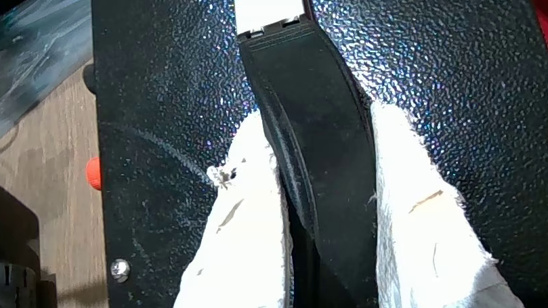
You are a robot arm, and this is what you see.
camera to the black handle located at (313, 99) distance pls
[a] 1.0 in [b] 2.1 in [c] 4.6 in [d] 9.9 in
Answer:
[c]
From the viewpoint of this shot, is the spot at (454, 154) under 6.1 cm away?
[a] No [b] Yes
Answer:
[a]
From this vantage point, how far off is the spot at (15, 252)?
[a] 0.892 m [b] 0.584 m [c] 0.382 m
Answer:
[b]
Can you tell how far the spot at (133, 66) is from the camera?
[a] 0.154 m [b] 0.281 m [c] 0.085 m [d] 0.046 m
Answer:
[a]
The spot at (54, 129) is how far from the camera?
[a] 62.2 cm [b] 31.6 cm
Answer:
[a]
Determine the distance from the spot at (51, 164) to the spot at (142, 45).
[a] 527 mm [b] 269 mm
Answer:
[a]
